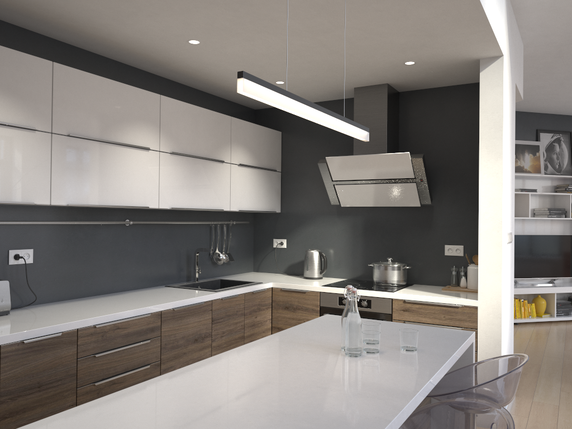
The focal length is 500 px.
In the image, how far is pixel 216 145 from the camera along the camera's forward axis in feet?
13.1

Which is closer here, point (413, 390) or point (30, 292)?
point (413, 390)

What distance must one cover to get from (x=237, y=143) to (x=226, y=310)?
1.43 metres

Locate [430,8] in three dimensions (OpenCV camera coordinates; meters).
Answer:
(0.75, -1.08, 2.59)

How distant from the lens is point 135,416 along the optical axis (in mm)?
1342

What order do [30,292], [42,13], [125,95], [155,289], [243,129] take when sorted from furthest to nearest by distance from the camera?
[243,129] → [155,289] → [125,95] → [30,292] → [42,13]

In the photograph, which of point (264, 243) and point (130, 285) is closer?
point (130, 285)

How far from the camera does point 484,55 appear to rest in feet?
10.9

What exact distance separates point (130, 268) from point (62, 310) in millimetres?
816

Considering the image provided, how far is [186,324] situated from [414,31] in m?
2.32

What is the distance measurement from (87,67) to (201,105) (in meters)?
1.17

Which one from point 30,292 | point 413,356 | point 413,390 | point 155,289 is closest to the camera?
point 413,390

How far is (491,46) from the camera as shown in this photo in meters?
3.14

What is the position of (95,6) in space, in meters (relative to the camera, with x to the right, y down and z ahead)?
(-1.01, -1.10, 2.62)

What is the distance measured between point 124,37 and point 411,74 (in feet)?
6.82

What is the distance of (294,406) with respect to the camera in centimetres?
143

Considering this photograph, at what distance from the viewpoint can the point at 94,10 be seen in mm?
2671

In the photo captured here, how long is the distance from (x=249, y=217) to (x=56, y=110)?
2453mm

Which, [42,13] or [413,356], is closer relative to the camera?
[413,356]

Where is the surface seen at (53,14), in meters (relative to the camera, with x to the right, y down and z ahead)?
(-1.28, -1.10, 2.72)

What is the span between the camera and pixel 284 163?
4857 mm

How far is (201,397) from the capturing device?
149 centimetres

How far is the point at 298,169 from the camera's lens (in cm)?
478
